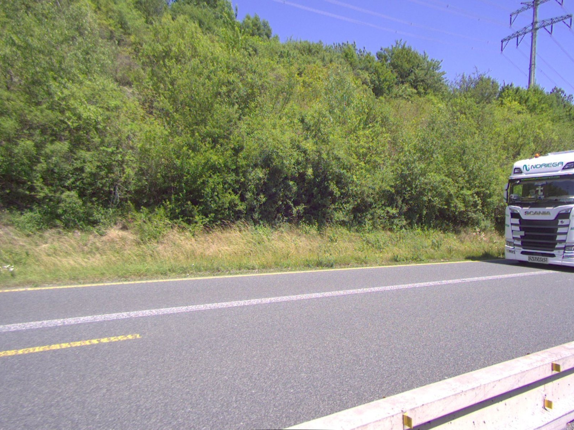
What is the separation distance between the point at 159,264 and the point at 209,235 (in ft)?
10.6

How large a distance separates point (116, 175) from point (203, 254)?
4650 mm

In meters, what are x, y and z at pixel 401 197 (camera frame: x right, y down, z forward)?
(5.68, -0.82, 17.37)

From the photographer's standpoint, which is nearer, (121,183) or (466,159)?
(121,183)

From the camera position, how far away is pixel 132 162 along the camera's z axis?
1212 centimetres

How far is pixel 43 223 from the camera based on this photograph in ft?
33.8

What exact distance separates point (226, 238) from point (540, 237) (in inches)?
436

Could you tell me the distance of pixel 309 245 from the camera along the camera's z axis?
12119mm

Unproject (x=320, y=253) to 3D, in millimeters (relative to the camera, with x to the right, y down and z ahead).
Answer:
(1030, 1143, 10905)

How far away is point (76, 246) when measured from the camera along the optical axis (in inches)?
392

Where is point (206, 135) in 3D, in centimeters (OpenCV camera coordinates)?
(-288, -274, 1269)

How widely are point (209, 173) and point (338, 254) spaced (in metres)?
5.04

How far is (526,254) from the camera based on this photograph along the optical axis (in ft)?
41.9

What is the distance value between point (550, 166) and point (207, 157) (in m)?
11.6

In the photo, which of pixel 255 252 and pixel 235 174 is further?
pixel 235 174

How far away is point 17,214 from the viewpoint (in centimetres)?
1031

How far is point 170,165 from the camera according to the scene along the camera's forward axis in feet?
38.2

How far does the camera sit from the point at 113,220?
11.5 metres

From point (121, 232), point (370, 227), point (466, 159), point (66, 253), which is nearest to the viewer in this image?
point (66, 253)

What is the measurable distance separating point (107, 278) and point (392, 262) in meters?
8.26

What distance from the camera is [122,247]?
1017cm

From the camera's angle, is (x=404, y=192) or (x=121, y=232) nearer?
(x=121, y=232)

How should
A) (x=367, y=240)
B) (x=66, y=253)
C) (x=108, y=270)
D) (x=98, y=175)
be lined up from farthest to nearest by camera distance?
(x=367, y=240), (x=98, y=175), (x=66, y=253), (x=108, y=270)
